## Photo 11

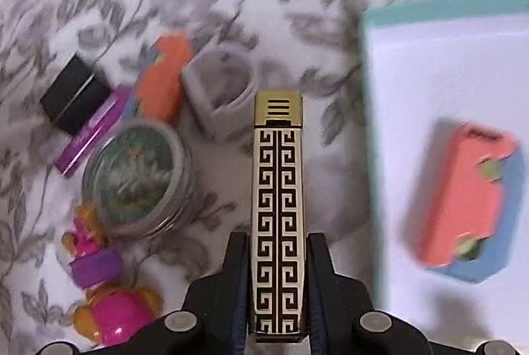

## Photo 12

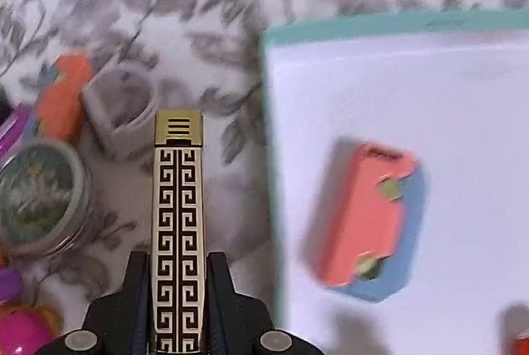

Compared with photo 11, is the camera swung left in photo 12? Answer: no
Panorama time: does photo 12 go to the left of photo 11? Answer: no
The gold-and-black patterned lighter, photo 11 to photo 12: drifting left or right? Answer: left
